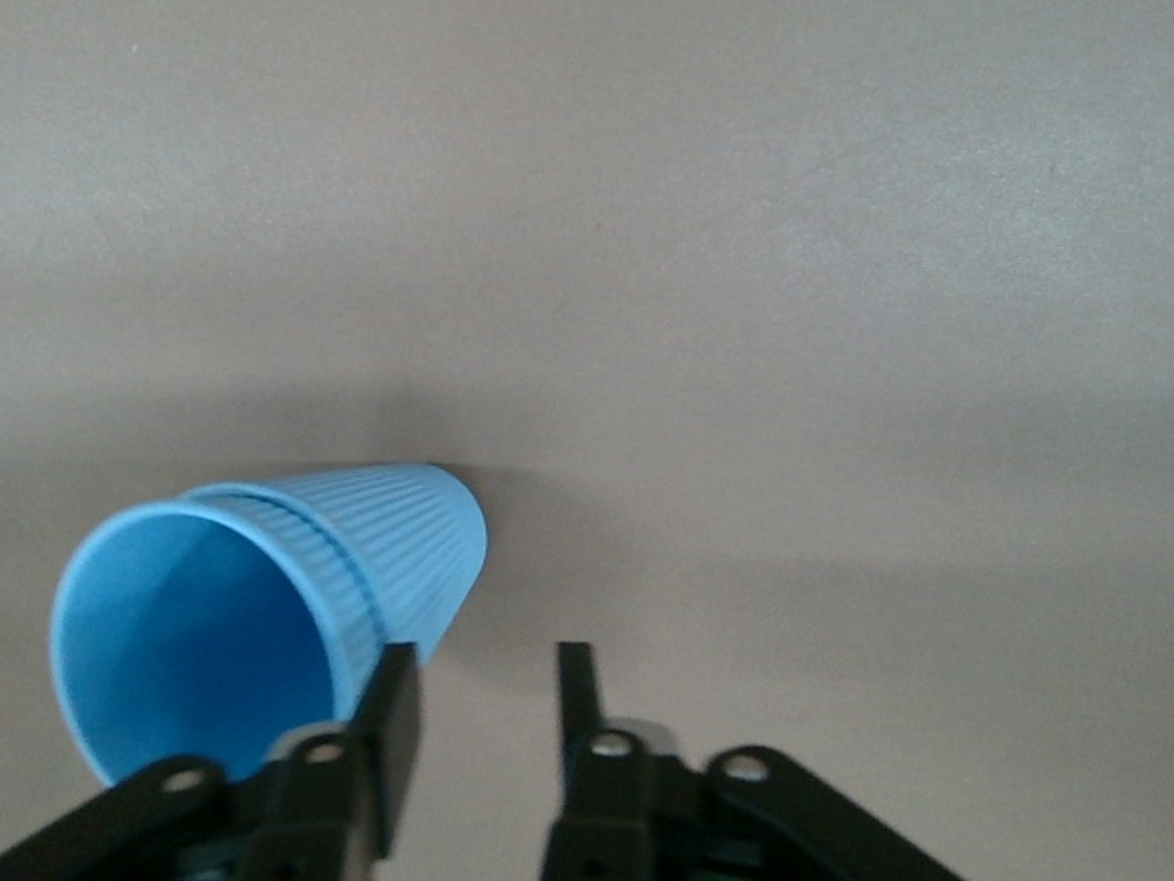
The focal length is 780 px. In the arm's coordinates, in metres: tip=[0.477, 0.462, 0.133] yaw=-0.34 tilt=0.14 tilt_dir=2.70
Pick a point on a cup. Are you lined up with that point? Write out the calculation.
Cup: pixel (225, 615)
Spot straight below the gripper: (555, 522)
Error right in the picture ≈ -0.086 m
Error up in the picture ≈ -0.007 m
Picture right, in the arm's axes = (cos(yaw), sin(yaw)) = (cos(-0.34), sin(-0.34)) = (0.943, -0.333)
Picture up, in the arm's axes = (-sin(yaw), cos(yaw)) = (0.333, 0.943)
Move = error right × picture right + error up × picture up = -0.086 × (0.943, -0.333) + (-0.007) × (0.333, 0.943) = (-0.083, 0.022) m
Target = tip + move = (0.477, 0.462) + (-0.083, 0.022) = (0.394, 0.484) m
Distance to move = √((-0.083)² + 0.022²) = 0.086 m
Lined up (within 0.02 m)? 0.086 ≥ 0.02, so no
